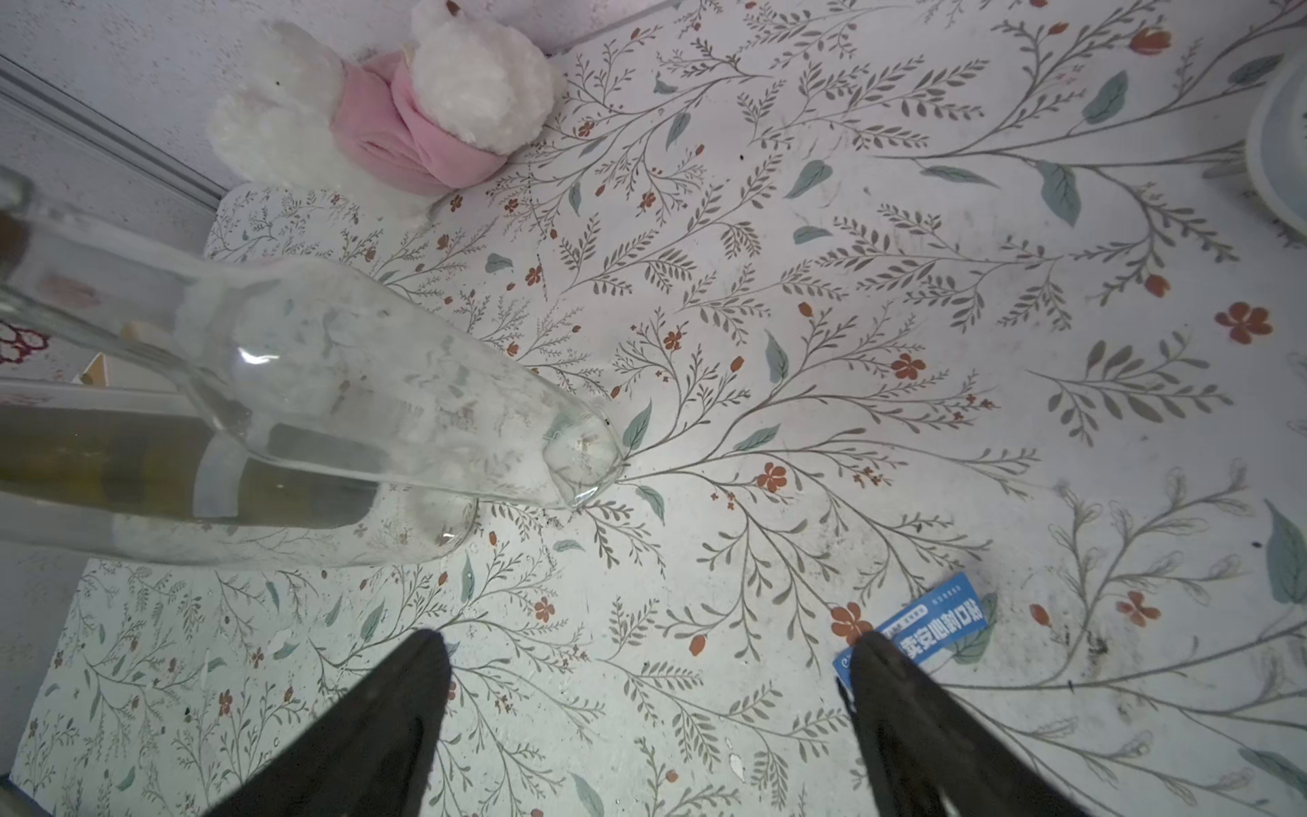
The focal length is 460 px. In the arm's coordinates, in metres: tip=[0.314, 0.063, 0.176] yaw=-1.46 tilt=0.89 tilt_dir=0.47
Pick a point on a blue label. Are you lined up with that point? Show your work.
Blue label: at (941, 617)
Where the gripper would land if it went straight down: (778, 612)
Offset right in the image ≈ 0.075 m
Offset up in the image ≈ 0.001 m
Image right, in the arm's axes = (cos(yaw), sin(yaw)) = (cos(-1.46), sin(-1.46)) = (0.111, -0.994)
Image up, in the arm's axes = (-sin(yaw), cos(yaw)) = (0.994, 0.111)
Move = offset right · image right + offset up · image up = 0.075 · (0.111, -0.994) + 0.001 · (0.994, 0.111) = (0.009, -0.074) m
Target = tip + move = (0.314, 0.063) + (0.009, -0.074) = (0.323, -0.011) m
Length of the move = √(0.009² + (-0.074)²) = 0.075 m
Lined up (within 0.02 m)? 0.075 ≥ 0.02, so no
